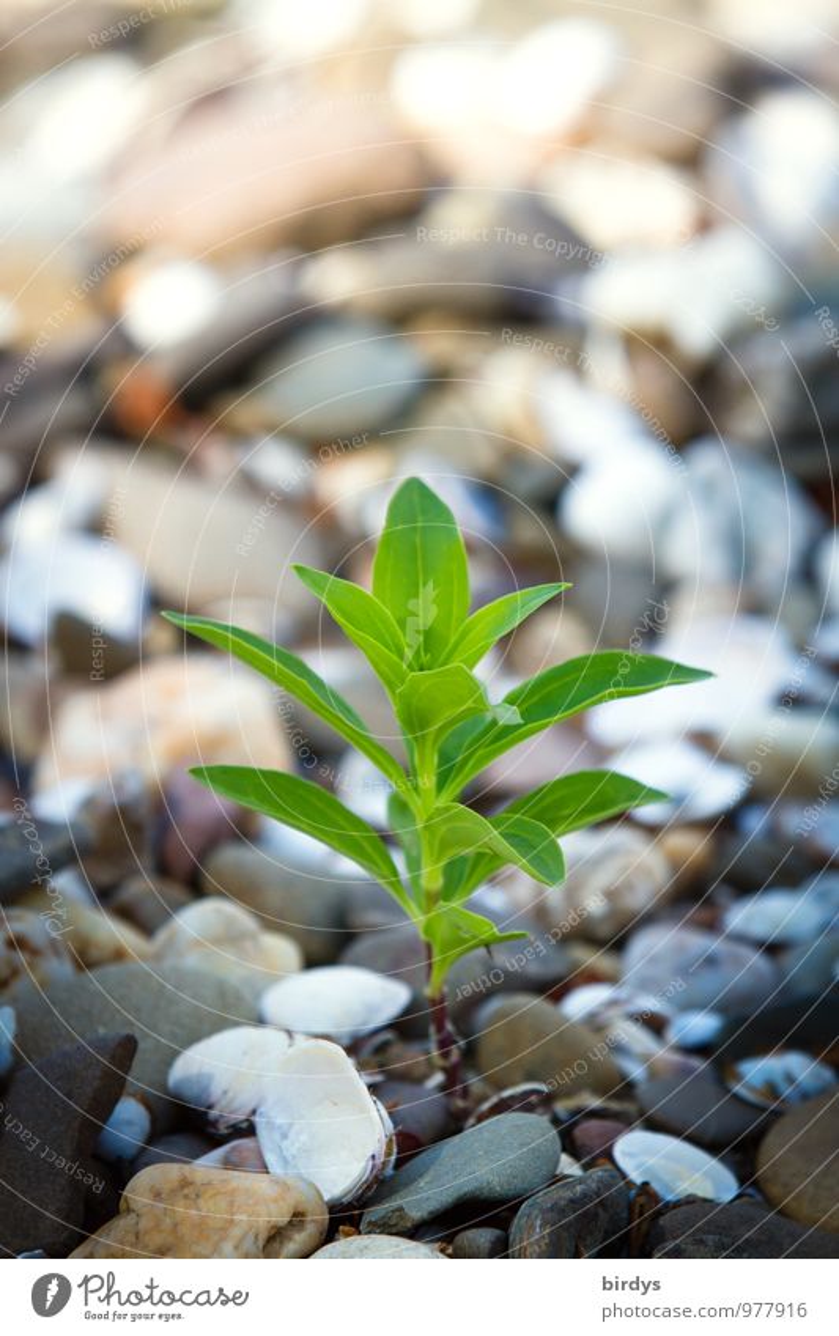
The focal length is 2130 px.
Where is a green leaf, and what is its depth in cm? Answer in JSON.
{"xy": [554, 707], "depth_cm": 37.3}
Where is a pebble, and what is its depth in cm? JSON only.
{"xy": [164, 724], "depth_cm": 51.1}
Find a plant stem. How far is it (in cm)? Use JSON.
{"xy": [447, 1048], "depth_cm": 39.9}
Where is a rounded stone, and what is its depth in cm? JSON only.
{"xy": [211, 1215], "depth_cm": 36.3}
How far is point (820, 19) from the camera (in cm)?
56.6
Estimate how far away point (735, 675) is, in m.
0.546
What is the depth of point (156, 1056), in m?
0.397
